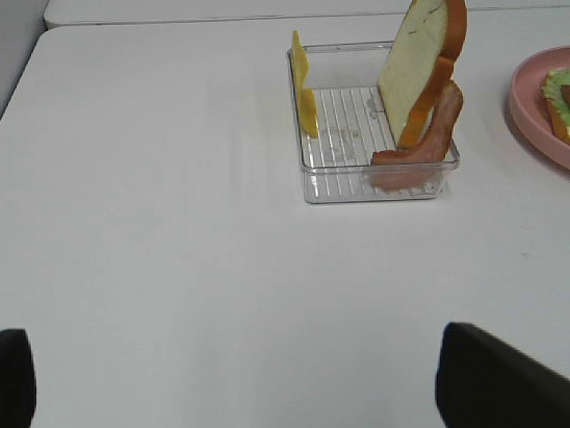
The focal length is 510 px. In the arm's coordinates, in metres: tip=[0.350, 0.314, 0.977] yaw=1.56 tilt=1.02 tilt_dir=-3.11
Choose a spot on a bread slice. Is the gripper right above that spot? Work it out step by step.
Bread slice: pixel (428, 46)
Spot straight below the gripper: below the picture
Gap right in the picture: about 0.165 m
Gap up in the picture: about 0.362 m
Picture right, in the arm's axes = (cos(yaw), sin(yaw)) = (cos(1.56), sin(1.56)) = (0.011, 1.000)
Picture up, in the arm's axes = (-sin(yaw), cos(yaw)) = (-1.000, 0.011)
Move = gap right * picture right + gap up * picture up = 0.165 * (0.011, 1.000) + 0.362 * (-1.000, 0.011) = (-0.360, 0.169) m
New position = tip + move = (0.350, 0.314) + (-0.360, 0.169) = (-0.010, 0.483) m
Length of the move = sqrt((-0.360)^2 + 0.169^2) = 0.398 m
Lined up (within 0.02 m)? 0.398 >= 0.02, so no
